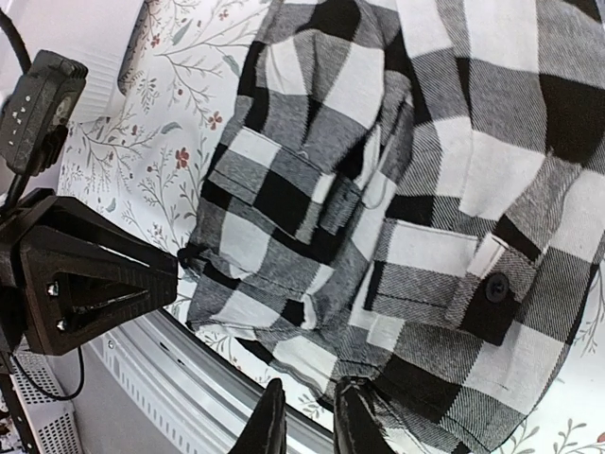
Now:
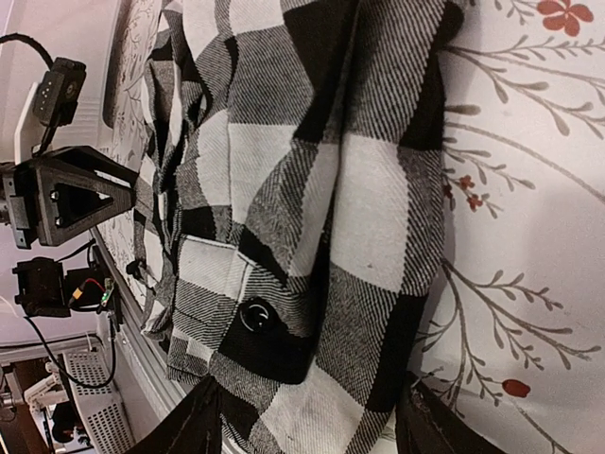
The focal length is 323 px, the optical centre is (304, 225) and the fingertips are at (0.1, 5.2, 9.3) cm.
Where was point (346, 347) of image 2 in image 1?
[552, 304]
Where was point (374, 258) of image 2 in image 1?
[584, 242]
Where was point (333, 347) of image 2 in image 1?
[540, 307]
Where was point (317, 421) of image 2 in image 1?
[524, 366]
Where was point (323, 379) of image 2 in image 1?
[528, 333]
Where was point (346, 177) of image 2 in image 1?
[575, 193]
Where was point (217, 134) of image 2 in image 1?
[464, 137]
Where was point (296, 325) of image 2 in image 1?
[525, 292]
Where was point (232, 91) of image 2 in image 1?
[475, 105]
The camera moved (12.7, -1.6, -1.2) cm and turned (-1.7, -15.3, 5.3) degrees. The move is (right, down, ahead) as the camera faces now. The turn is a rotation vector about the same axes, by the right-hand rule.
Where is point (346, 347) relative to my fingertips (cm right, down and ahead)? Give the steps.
Same point in image 1: (552, 304)
Lens distortion: too large to triangulate
Depth by eye ≈ 9.0 cm
Right of the camera ≈ 1.2 cm
Down from the camera ≈ 3.6 cm
Offset = (right, down, depth) − fingertips = (1.2, 3.6, 9.0) − (0.1, 5.2, 9.3) = (1.1, -1.6, -0.3) cm
If I closed now, would that point be between the fingertips? maybe
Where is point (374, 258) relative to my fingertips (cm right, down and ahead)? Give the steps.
Same point in image 1: (584, 242)
Lens distortion: too large to triangulate
Depth by eye ≈ 8.0 cm
Right of the camera = (x − centre x) × depth ÷ focal length = (374 − 304) × 8.0 ÷ 323 = 1.7 cm
Down from the camera = (y − centre y) × depth ÷ focal length = (258 − 225) × 8.0 ÷ 323 = 0.8 cm
Offset = (right, down, depth) − fingertips = (1.7, 0.8, 8.0) − (0.1, 5.2, 9.3) = (1.6, -4.4, -1.3) cm
If I closed now, would that point be between the fingertips? no
